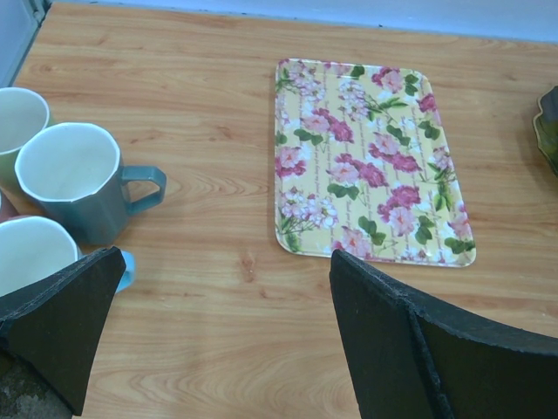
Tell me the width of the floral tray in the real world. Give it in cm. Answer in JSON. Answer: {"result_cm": 21.4}
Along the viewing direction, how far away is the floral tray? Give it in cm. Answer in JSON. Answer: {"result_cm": 43.3}
